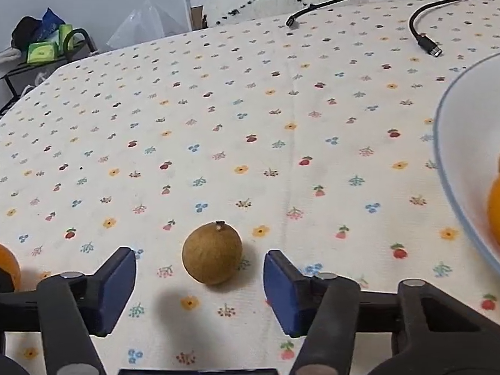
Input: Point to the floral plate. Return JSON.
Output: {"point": null}
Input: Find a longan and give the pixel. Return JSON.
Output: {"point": [212, 254]}
